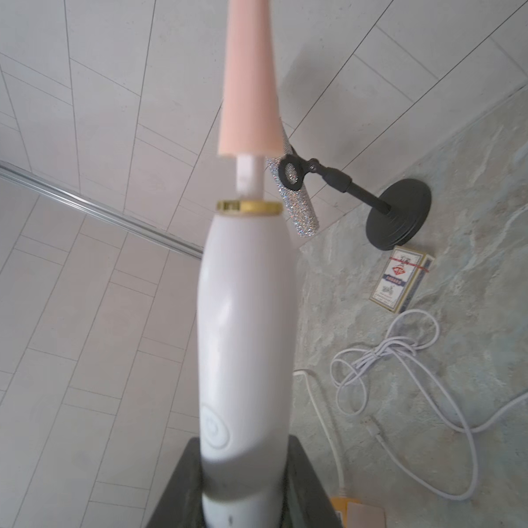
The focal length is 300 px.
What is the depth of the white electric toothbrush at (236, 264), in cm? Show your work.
Physical span ≈ 2.1 cm
Opposite edges: (201, 264), (294, 264)
Apparent span = 294 − 201 = 93 px
Depth = focal length × physical span ÷ apparent span = 300 × 2.1 ÷ 93 = 6.8 cm
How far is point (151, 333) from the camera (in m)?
0.835
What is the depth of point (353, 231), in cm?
59.4
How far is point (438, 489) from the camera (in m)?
0.316
